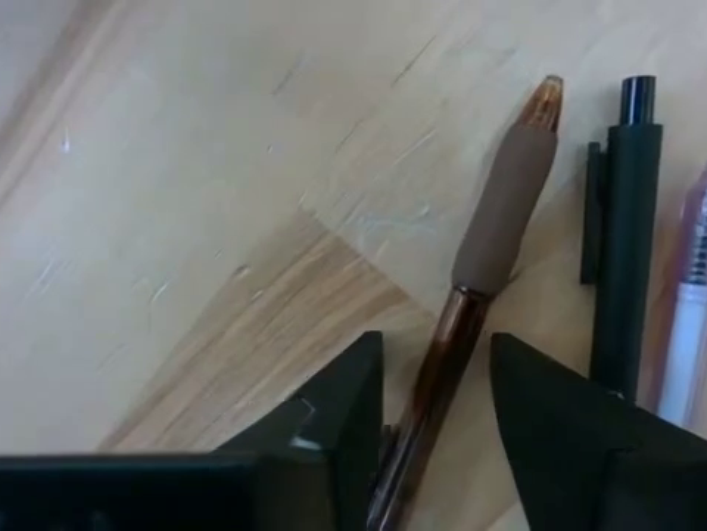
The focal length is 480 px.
Sweeping the black pen at 623,236 closer to the brown pen at 501,207: fingers go on which side of the black pen at 623,236, right or left, in the camera view?
Right
Which horizontal direction in the camera image points from the brown pen at 501,207 toward the black pen at 623,236: right or left?
Right
